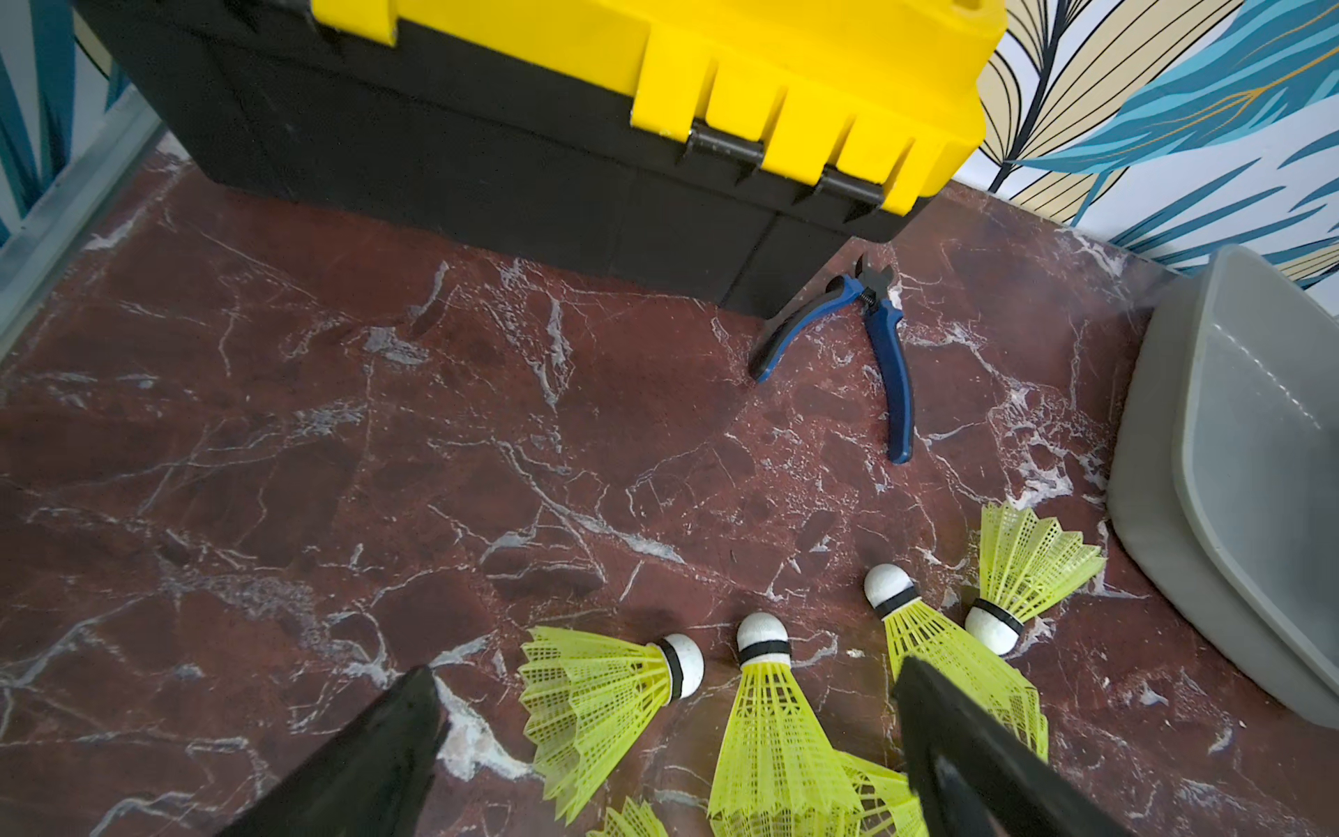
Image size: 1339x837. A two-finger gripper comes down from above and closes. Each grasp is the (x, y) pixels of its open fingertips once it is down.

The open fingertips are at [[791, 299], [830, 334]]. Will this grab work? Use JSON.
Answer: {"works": false, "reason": "blocked"}

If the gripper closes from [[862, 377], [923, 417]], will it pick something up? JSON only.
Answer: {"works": true}

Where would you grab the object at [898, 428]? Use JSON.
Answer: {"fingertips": [[845, 339], [921, 384]]}

